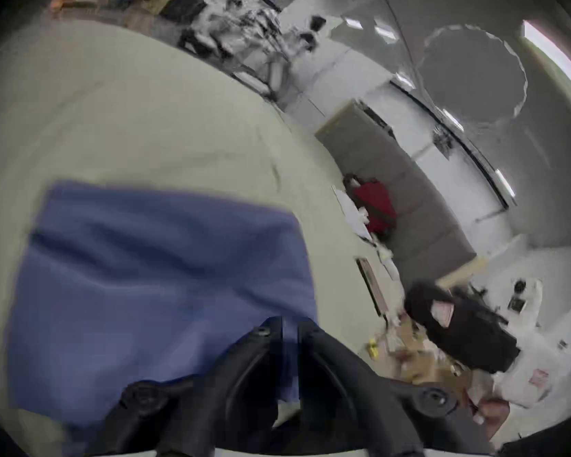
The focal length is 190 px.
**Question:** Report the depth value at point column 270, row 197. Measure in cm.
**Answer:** 33.5

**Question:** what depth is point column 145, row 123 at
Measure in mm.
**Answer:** 204

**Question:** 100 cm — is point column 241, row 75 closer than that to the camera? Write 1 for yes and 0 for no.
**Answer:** 0

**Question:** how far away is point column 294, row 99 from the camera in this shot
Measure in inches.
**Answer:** 112.9

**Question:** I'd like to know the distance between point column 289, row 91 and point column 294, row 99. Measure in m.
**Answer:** 0.257

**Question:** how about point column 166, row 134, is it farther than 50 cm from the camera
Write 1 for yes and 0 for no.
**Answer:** 0

